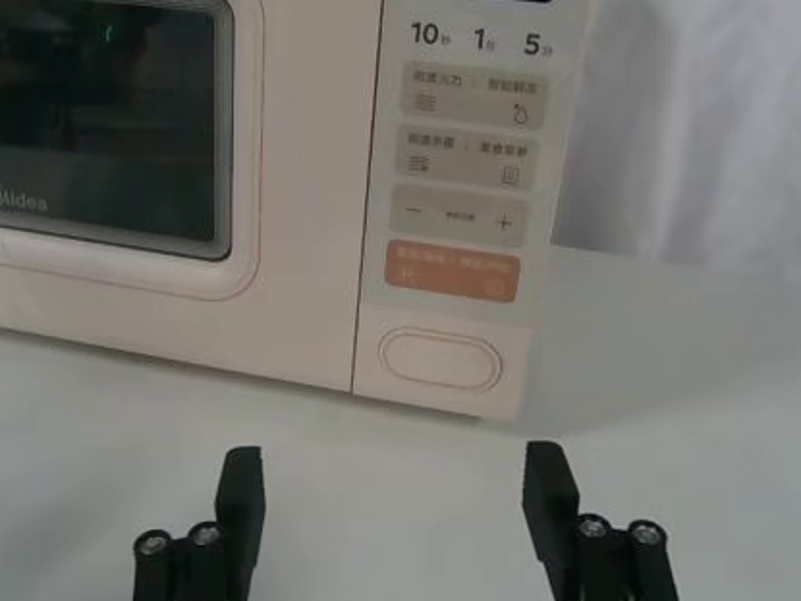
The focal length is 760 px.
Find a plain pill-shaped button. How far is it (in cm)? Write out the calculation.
Location: (442, 356)
Endpoints: (381, 351), (500, 368)
Span in pixels = √((500 − 381)² + (368 − 351)²) = 120 px
Physical span ≈ 5.6 cm
Depth = focal length × physical span ÷ span in pixels = 760 × 5.6 ÷ 120 = 35.5 cm
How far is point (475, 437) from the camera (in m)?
0.37
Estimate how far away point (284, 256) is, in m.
0.35
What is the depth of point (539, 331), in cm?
46.8
